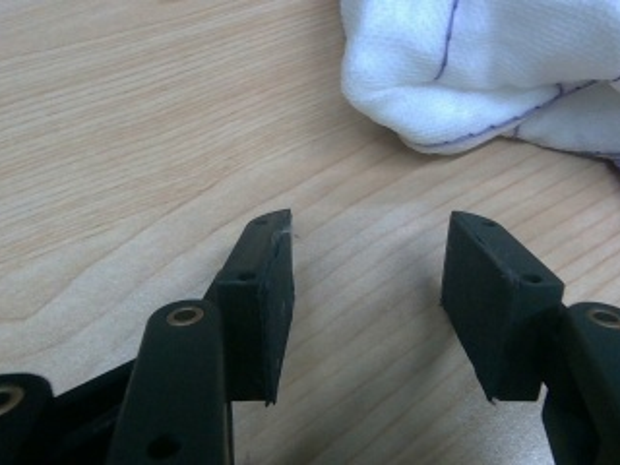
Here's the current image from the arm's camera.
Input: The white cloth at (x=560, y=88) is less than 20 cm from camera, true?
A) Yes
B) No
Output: A
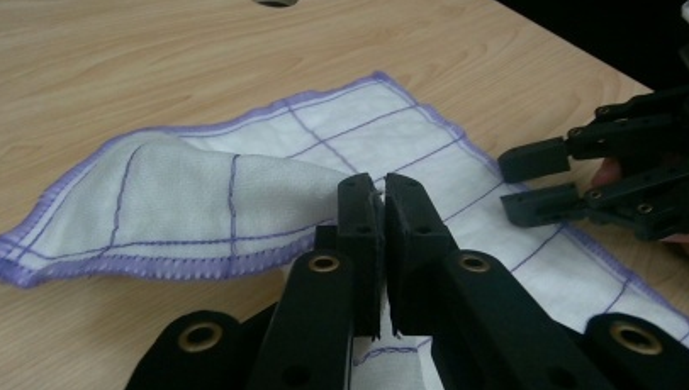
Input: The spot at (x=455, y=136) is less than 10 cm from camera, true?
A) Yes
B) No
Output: B
